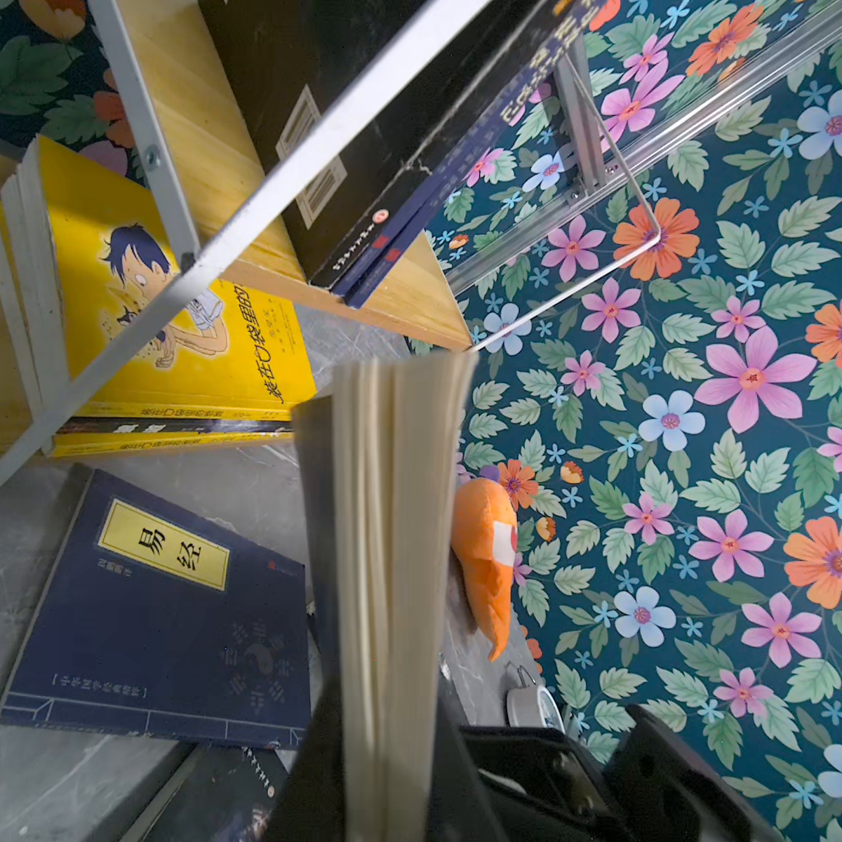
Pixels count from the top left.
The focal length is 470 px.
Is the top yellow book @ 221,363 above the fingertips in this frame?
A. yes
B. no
A
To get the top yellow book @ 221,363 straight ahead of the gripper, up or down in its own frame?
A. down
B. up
A
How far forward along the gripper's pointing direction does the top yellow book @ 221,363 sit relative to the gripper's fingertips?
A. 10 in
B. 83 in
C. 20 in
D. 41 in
A
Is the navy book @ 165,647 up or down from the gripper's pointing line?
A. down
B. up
A
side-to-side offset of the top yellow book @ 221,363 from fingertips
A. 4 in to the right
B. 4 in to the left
B
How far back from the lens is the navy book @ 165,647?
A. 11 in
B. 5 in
A
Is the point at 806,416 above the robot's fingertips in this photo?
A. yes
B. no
A
